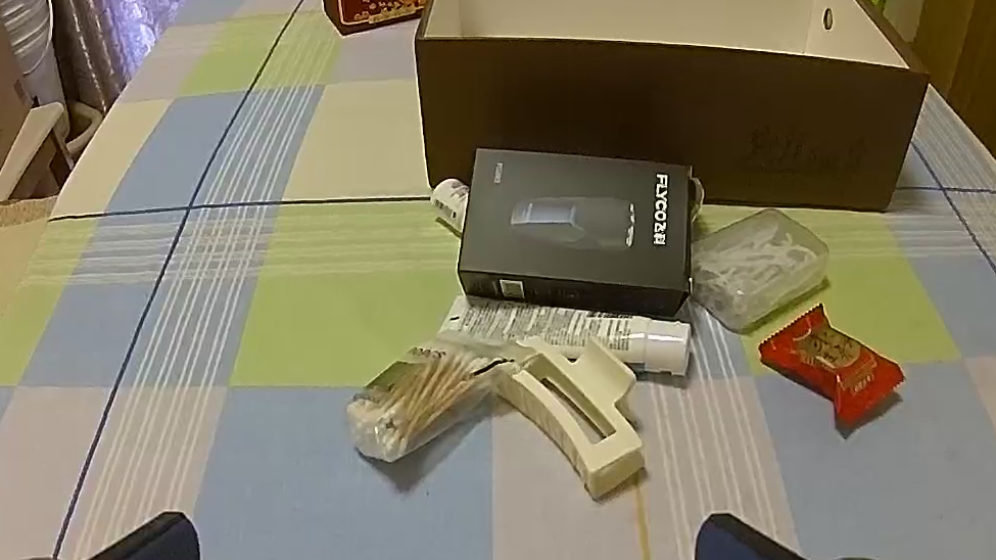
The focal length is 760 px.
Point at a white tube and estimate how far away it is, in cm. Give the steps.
Location: (567, 331)
Endpoints: (442, 322), (692, 350)
Span in the image = √((692 - 442)² + (350 - 322)²) = 252 px
Actual span ≈ 14.4 cm
Distance from the camera = focal length × actual span / span in the image = 760 × 14.4 / 252 = 43.4 cm
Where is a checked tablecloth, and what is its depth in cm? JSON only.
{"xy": [271, 316], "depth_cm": 46.1}
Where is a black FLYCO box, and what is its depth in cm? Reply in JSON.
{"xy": [577, 239], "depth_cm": 41.7}
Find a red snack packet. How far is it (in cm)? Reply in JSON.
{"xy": [833, 362], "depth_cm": 36.9}
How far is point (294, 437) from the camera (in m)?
0.394
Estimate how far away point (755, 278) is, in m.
0.421
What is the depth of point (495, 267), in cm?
42.1
